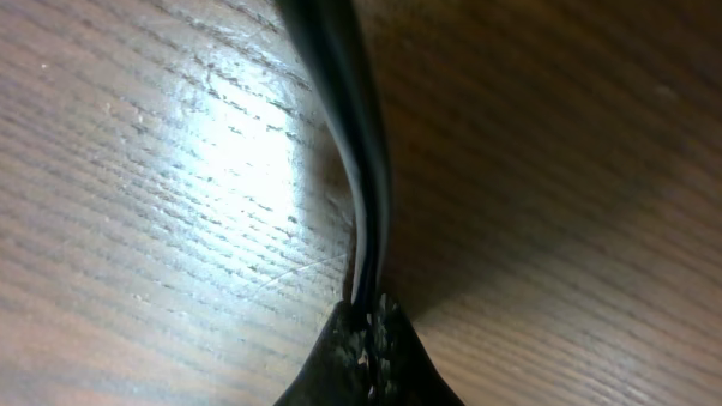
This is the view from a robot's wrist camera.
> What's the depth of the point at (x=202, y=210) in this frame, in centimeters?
I'd estimate 8.6 centimeters.
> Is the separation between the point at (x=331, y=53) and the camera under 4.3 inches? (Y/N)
Y.
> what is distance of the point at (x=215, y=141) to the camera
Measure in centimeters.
Its depth is about 7.7 centimeters.
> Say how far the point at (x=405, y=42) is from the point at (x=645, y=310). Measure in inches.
Best guess: 3.3 inches.
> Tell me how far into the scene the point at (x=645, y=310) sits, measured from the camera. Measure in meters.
It's about 0.092 meters away.
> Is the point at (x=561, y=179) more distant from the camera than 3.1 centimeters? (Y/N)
Y.
